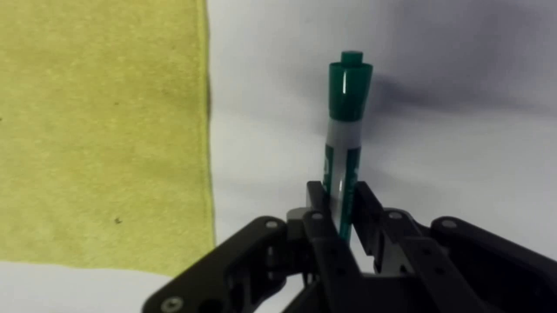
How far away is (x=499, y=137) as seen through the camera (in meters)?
0.204

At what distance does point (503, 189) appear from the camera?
0.727 ft

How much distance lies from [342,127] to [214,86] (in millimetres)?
99

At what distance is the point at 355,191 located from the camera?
0.159m

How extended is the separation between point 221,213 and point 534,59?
227 millimetres

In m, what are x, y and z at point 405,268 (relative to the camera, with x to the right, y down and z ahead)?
(0.039, 0.034, 0.099)

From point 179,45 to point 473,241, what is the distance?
0.181 meters

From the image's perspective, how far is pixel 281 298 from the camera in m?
0.292

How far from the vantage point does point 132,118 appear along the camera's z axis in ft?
0.724

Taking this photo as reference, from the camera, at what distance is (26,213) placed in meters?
0.275

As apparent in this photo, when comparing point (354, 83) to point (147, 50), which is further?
point (147, 50)

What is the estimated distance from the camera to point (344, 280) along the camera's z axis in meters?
0.084

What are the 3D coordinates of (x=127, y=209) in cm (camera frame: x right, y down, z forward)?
(-12.4, 4.2, 26.1)

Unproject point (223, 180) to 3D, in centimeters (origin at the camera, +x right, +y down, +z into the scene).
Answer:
(-4.2, 1.7, 23.9)

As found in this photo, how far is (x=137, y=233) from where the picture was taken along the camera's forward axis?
0.273 meters

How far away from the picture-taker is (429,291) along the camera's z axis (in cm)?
8.0

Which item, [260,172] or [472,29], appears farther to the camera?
[260,172]

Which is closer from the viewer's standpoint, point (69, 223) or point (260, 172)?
point (260, 172)

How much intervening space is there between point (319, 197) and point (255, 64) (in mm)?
96

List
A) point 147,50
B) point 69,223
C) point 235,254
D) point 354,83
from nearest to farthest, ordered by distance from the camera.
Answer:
point 235,254 → point 354,83 → point 147,50 → point 69,223

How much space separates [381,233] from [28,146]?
261mm

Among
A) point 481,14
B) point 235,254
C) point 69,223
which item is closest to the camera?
point 235,254
